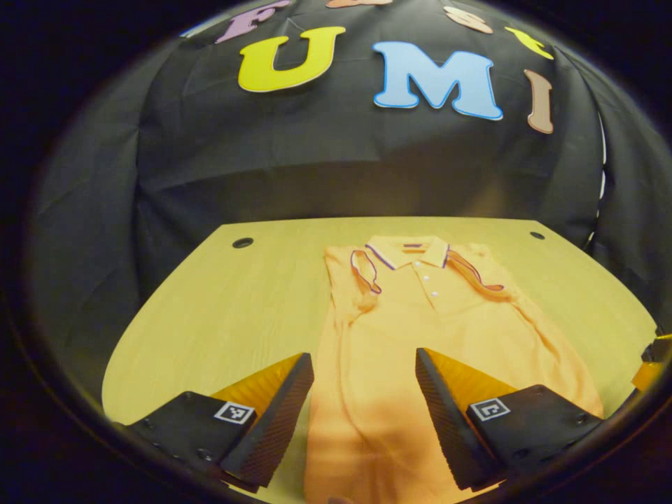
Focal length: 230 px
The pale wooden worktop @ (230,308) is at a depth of 32.1 centimetres.
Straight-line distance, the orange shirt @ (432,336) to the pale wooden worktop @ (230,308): 30.1 centimetres.
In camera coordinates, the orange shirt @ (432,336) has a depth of 24.2 centimetres.
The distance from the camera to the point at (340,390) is 19.1 centimetres.
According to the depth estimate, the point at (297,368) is 11.6 centimetres from the camera.
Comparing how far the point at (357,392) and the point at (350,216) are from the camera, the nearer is the point at (357,392).
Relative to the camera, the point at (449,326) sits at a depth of 25.1 centimetres.
